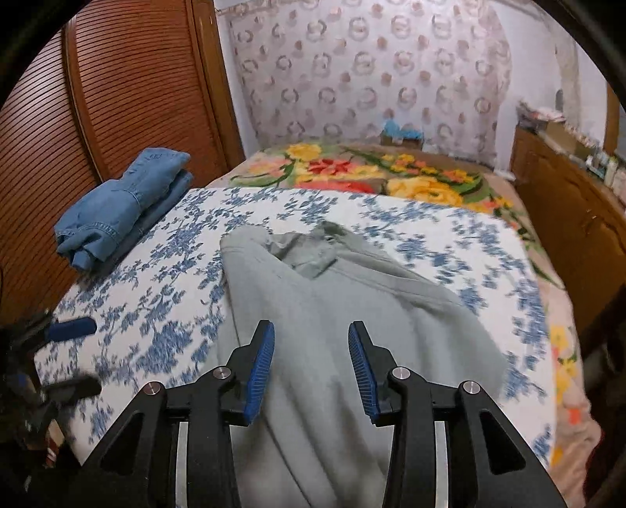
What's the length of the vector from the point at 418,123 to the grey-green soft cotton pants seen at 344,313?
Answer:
190.6 cm
